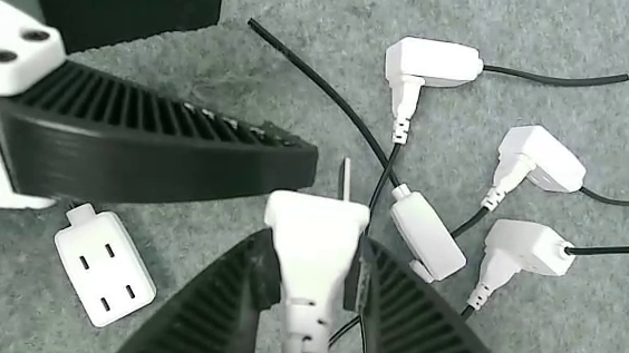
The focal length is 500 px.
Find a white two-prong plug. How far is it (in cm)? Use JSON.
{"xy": [311, 219], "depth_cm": 12.9}
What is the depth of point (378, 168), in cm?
30.3
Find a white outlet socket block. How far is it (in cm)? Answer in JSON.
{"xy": [103, 264], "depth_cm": 24.0}
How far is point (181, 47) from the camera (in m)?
0.272
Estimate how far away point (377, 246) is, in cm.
12.8
